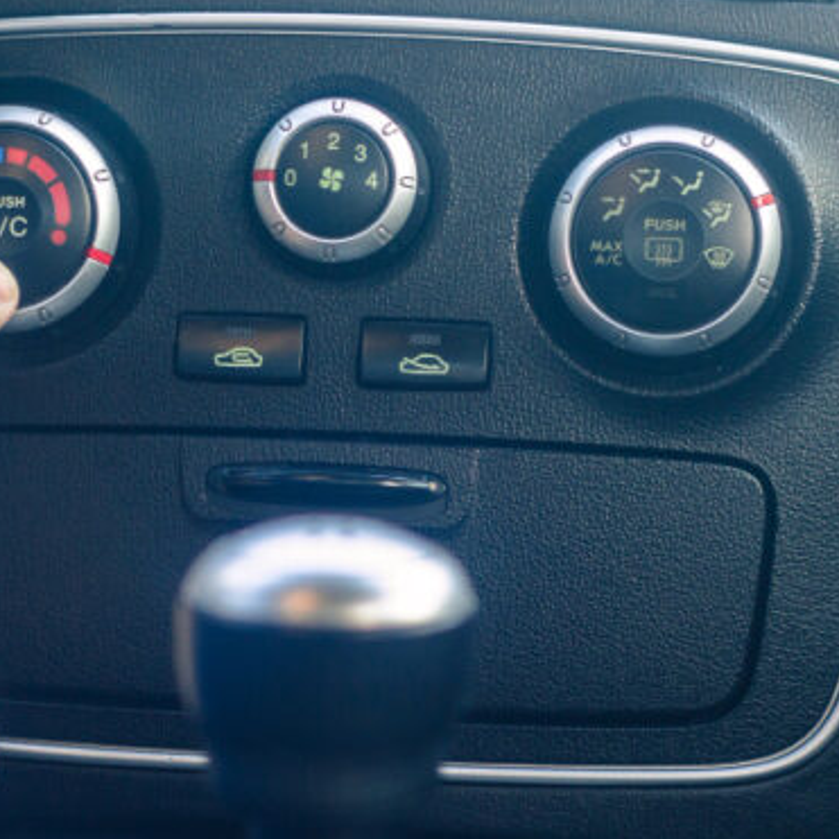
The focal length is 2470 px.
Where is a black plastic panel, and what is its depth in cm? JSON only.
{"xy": [439, 277], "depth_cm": 51.4}
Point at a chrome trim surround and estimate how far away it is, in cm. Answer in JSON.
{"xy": [464, 30], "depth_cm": 51.1}
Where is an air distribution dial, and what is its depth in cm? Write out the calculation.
Pixel: (665, 240)
Edges: (557, 281), (774, 202)
Size in pixels = √((774 - 557)² + (281 - 202)²) = 231 px
Actual size ≈ 4.7 cm
Distance = focal length × actual size / size in pixels = 2470 × 4.7 / 231 = 50.3 cm
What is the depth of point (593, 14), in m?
0.511
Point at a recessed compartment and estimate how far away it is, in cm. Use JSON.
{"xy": [519, 530], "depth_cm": 51.7}
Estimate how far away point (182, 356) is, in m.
0.519
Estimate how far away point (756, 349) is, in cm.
51.6
